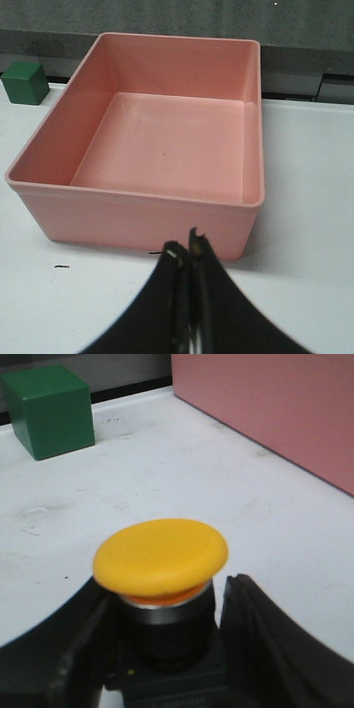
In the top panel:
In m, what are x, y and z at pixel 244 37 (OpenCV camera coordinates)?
(0.103, -0.212, 0.552)

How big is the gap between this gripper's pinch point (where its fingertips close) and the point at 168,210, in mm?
215

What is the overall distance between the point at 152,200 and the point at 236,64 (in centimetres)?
31.3

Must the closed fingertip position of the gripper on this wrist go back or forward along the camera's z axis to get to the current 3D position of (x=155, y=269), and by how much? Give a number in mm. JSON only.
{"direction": "back", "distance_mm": 23}

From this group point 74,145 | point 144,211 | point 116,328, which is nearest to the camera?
point 116,328

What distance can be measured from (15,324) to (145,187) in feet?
0.661

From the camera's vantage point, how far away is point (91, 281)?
37.5 centimetres

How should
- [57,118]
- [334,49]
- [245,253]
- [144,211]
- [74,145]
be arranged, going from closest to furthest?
[144,211]
[245,253]
[57,118]
[74,145]
[334,49]

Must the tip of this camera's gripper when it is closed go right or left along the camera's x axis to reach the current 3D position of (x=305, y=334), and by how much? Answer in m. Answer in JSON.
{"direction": "right", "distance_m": 0.113}

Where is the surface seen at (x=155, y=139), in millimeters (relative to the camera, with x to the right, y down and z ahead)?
(-31, -55, 526)

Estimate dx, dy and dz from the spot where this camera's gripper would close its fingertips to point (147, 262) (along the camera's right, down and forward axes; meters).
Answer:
(-0.035, 0.061, 0.273)

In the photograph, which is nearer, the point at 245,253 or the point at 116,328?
the point at 116,328

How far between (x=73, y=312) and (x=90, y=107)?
28.1 cm

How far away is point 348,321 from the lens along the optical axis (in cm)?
34.4

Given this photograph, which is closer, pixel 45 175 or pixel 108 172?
pixel 45 175

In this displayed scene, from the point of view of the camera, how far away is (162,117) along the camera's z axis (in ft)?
1.842

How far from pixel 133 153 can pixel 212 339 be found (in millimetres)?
448

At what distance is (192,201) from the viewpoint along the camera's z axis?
1.039 feet

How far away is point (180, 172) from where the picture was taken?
18.80 inches

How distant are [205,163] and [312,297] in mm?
210

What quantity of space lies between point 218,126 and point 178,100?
0.093m

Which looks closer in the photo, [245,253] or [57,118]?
[245,253]

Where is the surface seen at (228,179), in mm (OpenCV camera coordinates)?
(67, 3, 468)

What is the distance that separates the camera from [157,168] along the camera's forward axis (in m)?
0.484

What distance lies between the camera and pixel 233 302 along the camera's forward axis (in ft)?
0.257

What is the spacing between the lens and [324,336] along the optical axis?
334mm

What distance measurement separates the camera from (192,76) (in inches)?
22.47
